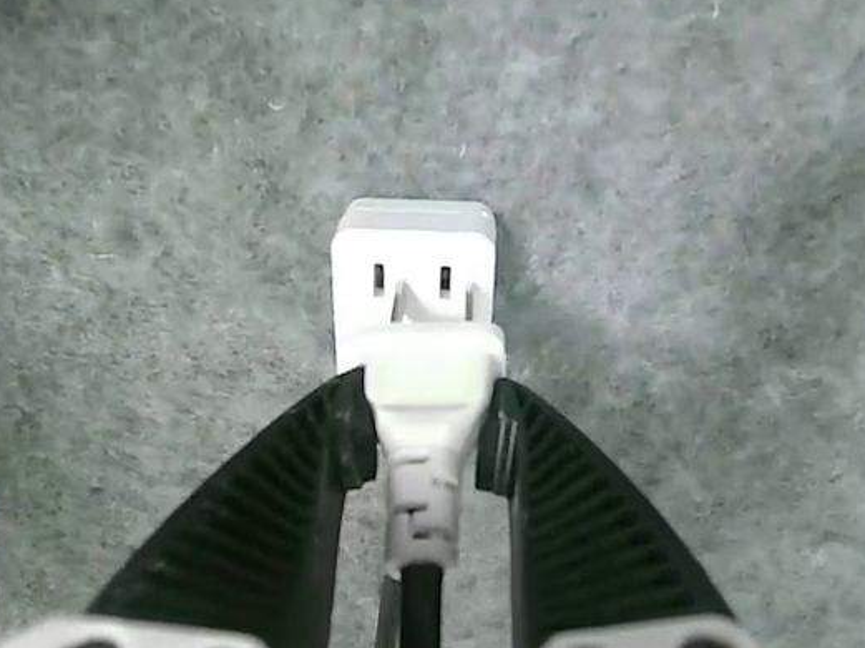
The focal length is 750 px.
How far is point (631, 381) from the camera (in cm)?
16.6
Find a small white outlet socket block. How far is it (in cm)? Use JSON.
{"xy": [412, 260], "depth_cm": 13.4}
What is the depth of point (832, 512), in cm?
17.9
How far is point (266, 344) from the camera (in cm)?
16.8
